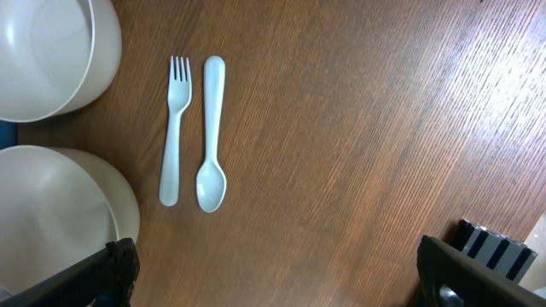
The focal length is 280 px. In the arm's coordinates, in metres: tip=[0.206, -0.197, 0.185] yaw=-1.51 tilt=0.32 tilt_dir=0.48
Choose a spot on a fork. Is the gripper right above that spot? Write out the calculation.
Fork: pixel (179, 96)
Going straight down, the gripper lands at: (297, 159)
Offset right in the picture ≈ -0.122 m
Offset up in the picture ≈ 0.066 m
Picture right, in the arm's axes = (cos(yaw), sin(yaw)) = (cos(-1.51), sin(-1.51)) = (0.061, -0.998)
Picture up, in the arm's axes = (-sin(yaw), cos(yaw)) = (0.998, 0.061)
Move = offset right × picture right + offset up × picture up = -0.122 × (0.061, -0.998) + 0.066 × (0.998, 0.061) = (0.058, 0.126) m
Goal = tip + move = (0.206, -0.197) + (0.058, 0.126) = (0.264, -0.071) m
Distance to move = √(0.058² + 0.126²) = 0.139 m
Lined up (within 0.02 m)? 0.139 ≥ 0.02, so no
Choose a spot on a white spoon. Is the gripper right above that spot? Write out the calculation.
White spoon: pixel (211, 177)
Going straight down, the gripper lands at: (297, 159)
Offset right in the picture ≈ -0.090 m
Offset up in the picture ≈ -0.020 m
Picture right, in the arm's axes = (cos(yaw), sin(yaw)) = (cos(-1.51), sin(-1.51)) = (0.061, -0.998)
Picture up, in the arm's axes = (-sin(yaw), cos(yaw)) = (0.998, 0.061)
Move = offset right × picture right + offset up × picture up = -0.090 × (0.061, -0.998) + (-0.020) × (0.998, 0.061) = (-0.025, 0.089) m
Goal = tip + move = (0.206, -0.197) + (-0.025, 0.089) = (0.181, -0.108) m
Distance to move = √((-0.025)² + 0.089²) = 0.092 m
Lined up (within 0.02 m)? 0.092 ≥ 0.02, so no
